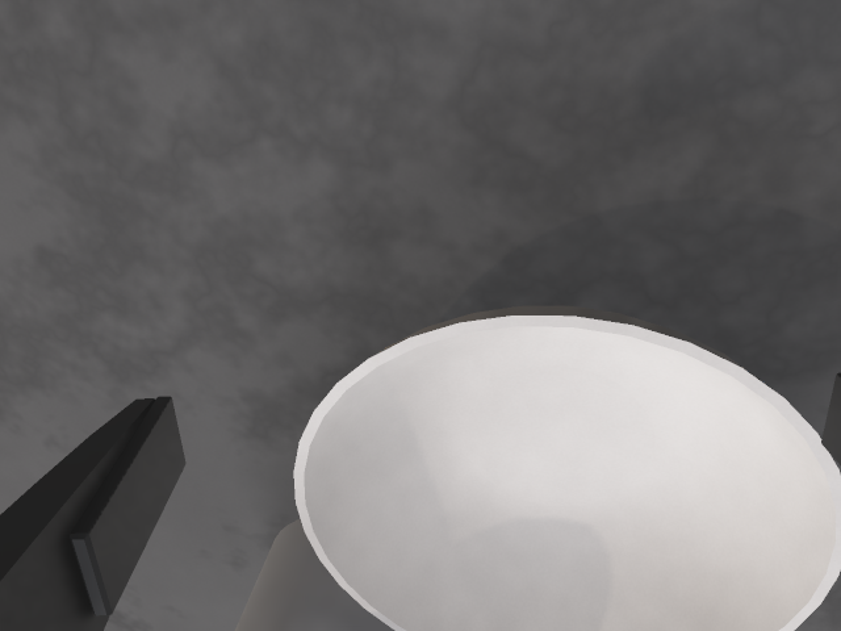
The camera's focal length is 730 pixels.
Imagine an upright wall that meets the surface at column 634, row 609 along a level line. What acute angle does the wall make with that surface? 39°
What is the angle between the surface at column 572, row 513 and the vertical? 86°
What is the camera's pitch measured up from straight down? 36°
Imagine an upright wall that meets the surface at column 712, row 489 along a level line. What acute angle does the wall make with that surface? 51°
